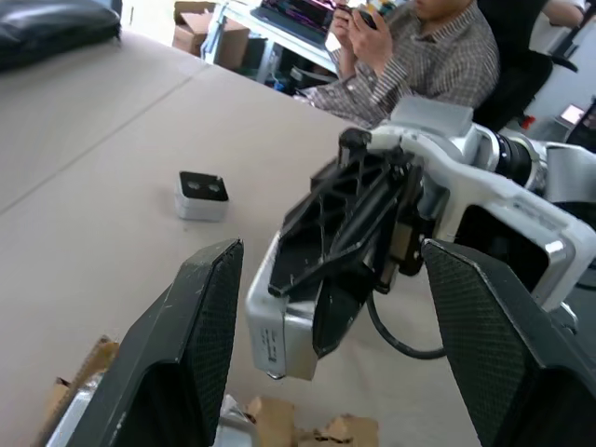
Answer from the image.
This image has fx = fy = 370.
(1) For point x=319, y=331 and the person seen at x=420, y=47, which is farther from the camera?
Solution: the person seen at x=420, y=47
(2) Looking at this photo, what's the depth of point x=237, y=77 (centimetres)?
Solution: approx. 60.1 centimetres
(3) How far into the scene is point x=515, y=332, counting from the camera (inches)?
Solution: approx. 2.4 inches
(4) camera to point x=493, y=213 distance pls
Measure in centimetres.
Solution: approx. 14.6 centimetres
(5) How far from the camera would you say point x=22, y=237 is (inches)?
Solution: approx. 8.9 inches
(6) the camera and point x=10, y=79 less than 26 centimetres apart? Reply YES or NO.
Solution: NO
